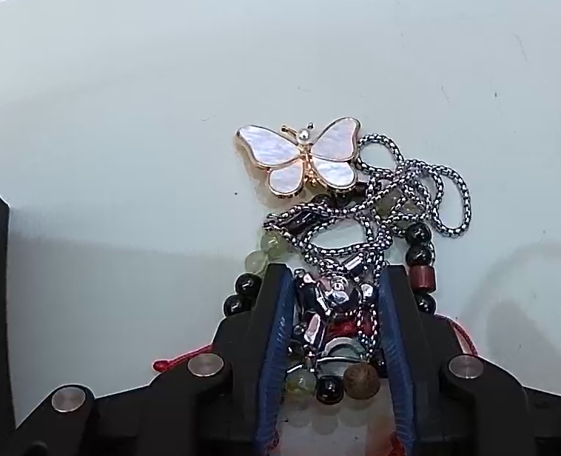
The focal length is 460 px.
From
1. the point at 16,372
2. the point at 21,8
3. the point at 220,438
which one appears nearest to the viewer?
the point at 220,438

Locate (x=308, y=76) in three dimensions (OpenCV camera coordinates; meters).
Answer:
(0.009, -0.054, 0.156)

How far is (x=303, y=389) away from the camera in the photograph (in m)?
0.116

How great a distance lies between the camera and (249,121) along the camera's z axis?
0.148 m

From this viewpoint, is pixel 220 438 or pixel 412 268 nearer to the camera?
pixel 220 438

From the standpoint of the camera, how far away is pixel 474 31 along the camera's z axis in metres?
0.169

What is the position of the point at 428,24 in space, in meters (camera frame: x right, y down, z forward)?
(0.061, -0.084, 0.169)

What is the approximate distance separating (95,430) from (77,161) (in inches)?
3.77

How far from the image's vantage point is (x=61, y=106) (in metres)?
0.147

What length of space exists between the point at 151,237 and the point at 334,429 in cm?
7.5

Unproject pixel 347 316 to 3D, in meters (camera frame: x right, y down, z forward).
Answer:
(0.018, 0.025, 0.123)

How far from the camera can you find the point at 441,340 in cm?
8.8

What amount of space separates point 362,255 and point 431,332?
0.147ft

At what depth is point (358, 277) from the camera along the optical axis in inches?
5.09

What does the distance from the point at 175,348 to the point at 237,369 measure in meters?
0.044

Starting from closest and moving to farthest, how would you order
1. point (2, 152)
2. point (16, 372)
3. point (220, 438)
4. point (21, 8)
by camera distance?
1. point (220, 438)
2. point (16, 372)
3. point (2, 152)
4. point (21, 8)

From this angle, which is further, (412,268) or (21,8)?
(21,8)

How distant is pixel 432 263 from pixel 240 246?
2.27 inches

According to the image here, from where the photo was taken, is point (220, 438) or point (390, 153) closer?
point (220, 438)

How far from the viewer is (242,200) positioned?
0.138 meters

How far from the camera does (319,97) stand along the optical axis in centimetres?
15.3

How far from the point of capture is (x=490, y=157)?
0.147 m

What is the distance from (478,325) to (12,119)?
0.173 m
